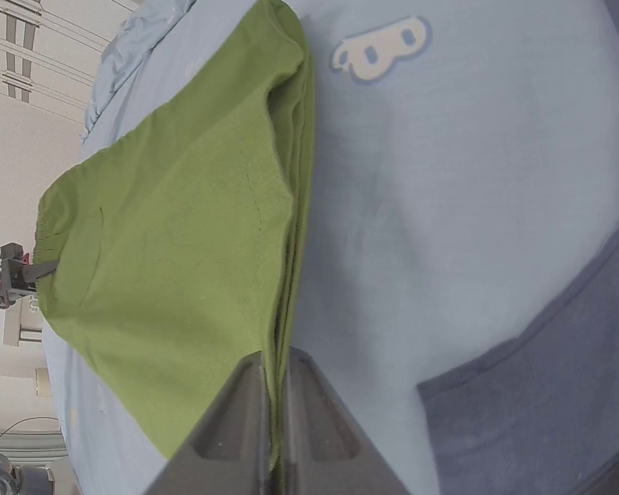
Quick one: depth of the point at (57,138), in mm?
1651mm
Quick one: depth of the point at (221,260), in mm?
132mm
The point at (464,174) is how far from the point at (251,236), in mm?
89mm
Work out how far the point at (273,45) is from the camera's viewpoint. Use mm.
130mm
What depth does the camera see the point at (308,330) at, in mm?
114mm
